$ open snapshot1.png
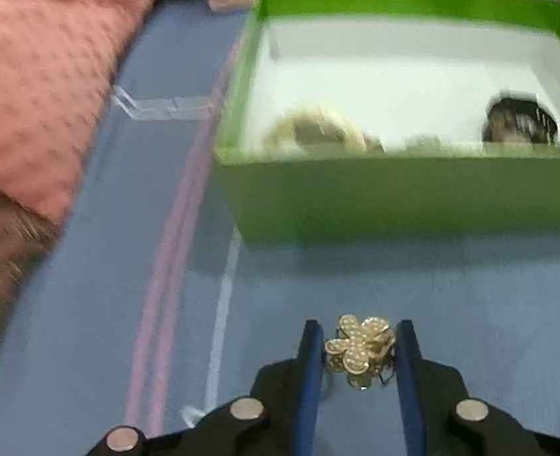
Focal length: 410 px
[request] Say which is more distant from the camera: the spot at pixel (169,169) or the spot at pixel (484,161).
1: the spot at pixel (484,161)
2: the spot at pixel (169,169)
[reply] 2
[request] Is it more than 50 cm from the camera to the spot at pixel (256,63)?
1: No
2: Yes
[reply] 1
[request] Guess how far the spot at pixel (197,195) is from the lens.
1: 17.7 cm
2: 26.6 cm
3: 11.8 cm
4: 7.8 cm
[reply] 2
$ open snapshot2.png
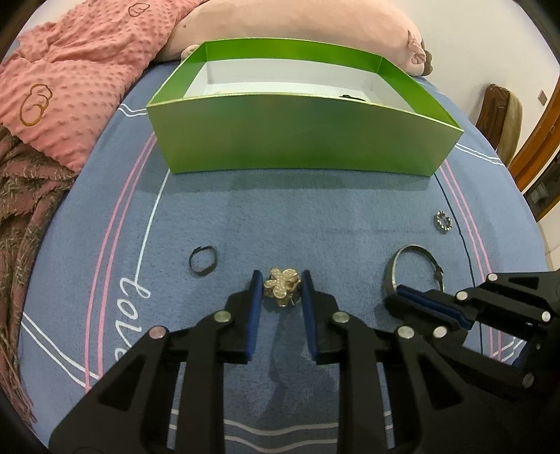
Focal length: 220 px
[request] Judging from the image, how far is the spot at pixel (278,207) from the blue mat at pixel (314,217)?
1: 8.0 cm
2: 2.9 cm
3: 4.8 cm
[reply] 2
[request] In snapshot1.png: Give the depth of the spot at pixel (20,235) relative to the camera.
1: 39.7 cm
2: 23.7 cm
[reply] 2
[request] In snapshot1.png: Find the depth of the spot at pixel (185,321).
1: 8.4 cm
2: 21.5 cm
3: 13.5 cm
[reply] 2
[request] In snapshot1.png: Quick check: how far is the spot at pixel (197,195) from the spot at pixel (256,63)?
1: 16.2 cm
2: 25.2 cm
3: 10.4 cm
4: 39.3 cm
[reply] 3
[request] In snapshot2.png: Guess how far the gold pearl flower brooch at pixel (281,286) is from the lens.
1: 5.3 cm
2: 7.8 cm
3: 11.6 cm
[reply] 3
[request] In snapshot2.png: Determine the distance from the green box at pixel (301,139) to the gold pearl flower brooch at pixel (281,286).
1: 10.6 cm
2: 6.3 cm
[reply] 1
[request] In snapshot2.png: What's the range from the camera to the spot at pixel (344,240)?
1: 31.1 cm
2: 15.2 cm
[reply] 2
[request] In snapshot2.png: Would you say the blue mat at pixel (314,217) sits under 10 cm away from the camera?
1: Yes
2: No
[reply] 2
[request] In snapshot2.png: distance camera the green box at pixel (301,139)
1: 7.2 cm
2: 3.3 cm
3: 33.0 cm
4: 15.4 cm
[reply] 4
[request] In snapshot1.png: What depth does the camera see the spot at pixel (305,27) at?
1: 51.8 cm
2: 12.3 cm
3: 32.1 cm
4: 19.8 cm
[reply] 3
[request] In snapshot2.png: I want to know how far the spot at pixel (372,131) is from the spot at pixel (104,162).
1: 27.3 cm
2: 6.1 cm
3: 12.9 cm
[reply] 1
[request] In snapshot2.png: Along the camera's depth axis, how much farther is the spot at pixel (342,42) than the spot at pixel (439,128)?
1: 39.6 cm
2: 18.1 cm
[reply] 2
